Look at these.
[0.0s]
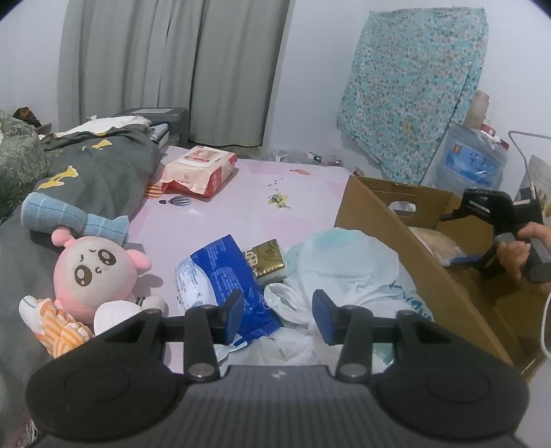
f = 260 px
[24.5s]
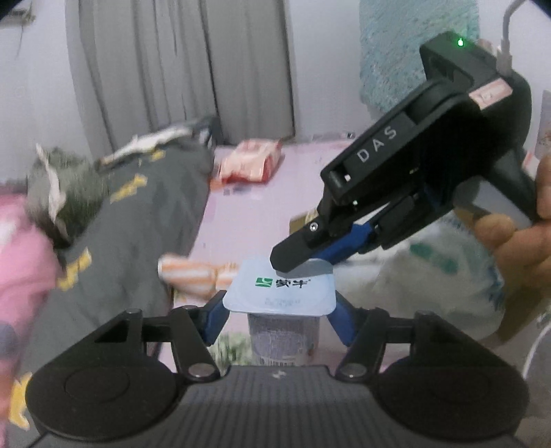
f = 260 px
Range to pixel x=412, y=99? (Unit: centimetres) 8.6 centimeters
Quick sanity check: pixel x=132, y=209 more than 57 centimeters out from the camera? No
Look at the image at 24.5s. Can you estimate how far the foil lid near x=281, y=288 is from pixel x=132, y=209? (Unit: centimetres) 34.2 centimeters
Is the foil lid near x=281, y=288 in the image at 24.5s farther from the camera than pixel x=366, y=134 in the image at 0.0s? No
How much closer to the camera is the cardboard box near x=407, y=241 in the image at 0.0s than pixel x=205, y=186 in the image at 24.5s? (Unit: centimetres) 25.2 centimeters
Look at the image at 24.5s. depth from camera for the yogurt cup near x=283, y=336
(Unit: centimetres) 13.2 centimeters
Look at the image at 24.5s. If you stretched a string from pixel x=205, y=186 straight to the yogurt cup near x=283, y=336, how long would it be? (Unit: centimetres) 45.7 centimeters
